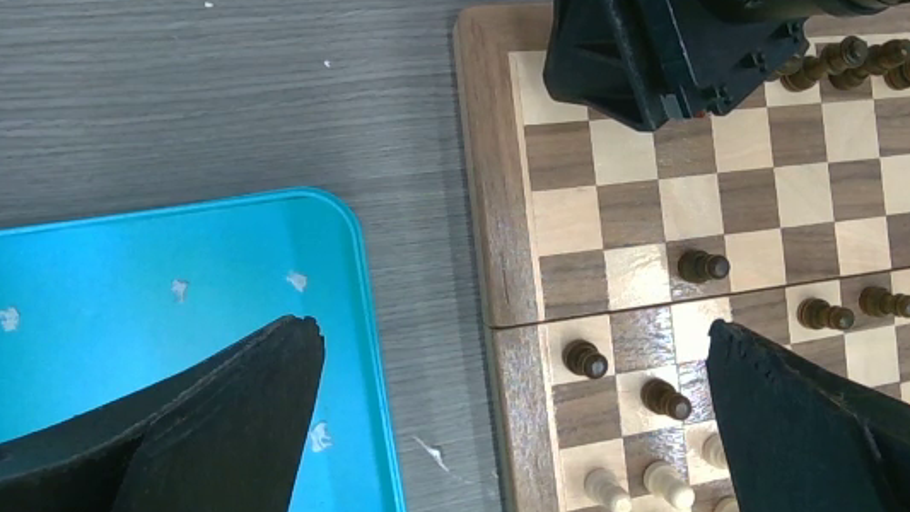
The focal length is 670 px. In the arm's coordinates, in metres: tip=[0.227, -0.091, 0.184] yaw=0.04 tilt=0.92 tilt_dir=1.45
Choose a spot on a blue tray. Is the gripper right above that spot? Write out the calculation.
Blue tray: pixel (159, 289)
Going straight down, the gripper lands at: (439, 300)
Error right in the image ~ -0.121 m
Error up in the image ~ 0.005 m
Image right, in the arm's axes = (cos(yaw), sin(yaw)) = (cos(0.04), sin(0.04)) = (0.999, 0.040)
Image up, in the arm's axes = (-sin(yaw), cos(yaw)) = (-0.040, 0.999)
Move = error right * image right + error up * image up = -0.121 * (0.999, 0.040) + 0.005 * (-0.040, 0.999) = (-0.121, 0.000) m
Goal = tip + move = (0.227, -0.091) + (-0.121, 0.000) = (0.106, -0.091) m
Distance to move = sqrt((-0.121)**2 + 0.000**2) = 0.121 m
Lined up (within 0.02 m)? 0.121 >= 0.02, so no
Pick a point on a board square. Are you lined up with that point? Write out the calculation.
Board square: pixel (630, 209)
Going straight down, the gripper lands at: (439, 300)
Error right in the image ~ 0.085 m
Error up in the image ~ 0.043 m
Image right, in the arm's axes = (cos(yaw), sin(yaw)) = (cos(0.04), sin(0.04)) = (0.999, 0.040)
Image up, in the arm's axes = (-sin(yaw), cos(yaw)) = (-0.040, 0.999)
Move = error right * image right + error up * image up = 0.085 * (0.999, 0.040) + 0.043 * (-0.040, 0.999) = (0.083, 0.046) m
Goal = tip + move = (0.227, -0.091) + (0.083, 0.046) = (0.310, -0.045) m
Distance to move = sqrt(0.083**2 + 0.046**2) = 0.095 m
Lined up (within 0.02 m)? 0.095 >= 0.02, so no
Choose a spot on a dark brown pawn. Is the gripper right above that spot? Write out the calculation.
Dark brown pawn: pixel (584, 359)
Going straight down, the gripper lands at: (439, 300)
Error right in the image ~ 0.061 m
Error up in the image ~ -0.025 m
Image right, in the arm's axes = (cos(yaw), sin(yaw)) = (cos(0.04), sin(0.04)) = (0.999, 0.040)
Image up, in the arm's axes = (-sin(yaw), cos(yaw)) = (-0.040, 0.999)
Move = error right * image right + error up * image up = 0.061 * (0.999, 0.040) + (-0.025) * (-0.040, 0.999) = (0.062, -0.023) m
Goal = tip + move = (0.227, -0.091) + (0.062, -0.023) = (0.289, -0.114) m
Distance to move = sqrt(0.062**2 + (-0.023)**2) = 0.066 m
Lined up (within 0.02 m)? 0.066 >= 0.02, so no
